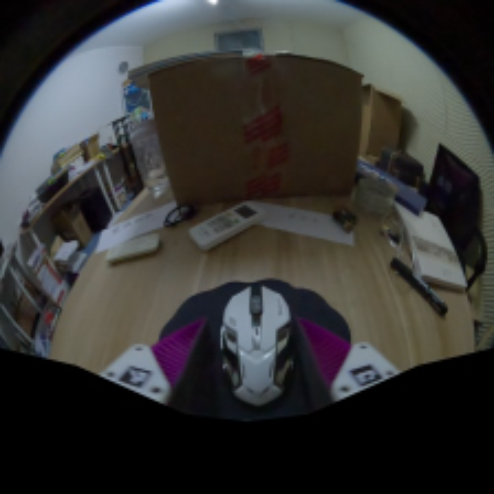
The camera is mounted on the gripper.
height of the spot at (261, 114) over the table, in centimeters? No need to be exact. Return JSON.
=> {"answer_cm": 18}
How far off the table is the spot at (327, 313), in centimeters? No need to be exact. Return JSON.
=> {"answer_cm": 0}
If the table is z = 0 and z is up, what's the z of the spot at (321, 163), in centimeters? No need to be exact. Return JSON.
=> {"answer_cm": 8}
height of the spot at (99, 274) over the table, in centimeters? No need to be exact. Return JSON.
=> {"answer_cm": 0}
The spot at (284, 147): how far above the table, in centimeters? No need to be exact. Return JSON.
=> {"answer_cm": 12}
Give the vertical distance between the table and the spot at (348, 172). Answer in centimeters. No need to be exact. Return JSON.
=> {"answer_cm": 6}
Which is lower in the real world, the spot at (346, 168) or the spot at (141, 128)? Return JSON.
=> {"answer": "spot at (346, 168)"}
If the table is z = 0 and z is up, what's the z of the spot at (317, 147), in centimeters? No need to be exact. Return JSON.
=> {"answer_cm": 12}
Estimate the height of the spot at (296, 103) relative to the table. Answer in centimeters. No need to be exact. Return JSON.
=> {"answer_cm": 21}
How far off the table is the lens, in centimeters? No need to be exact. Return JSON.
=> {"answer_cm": 21}
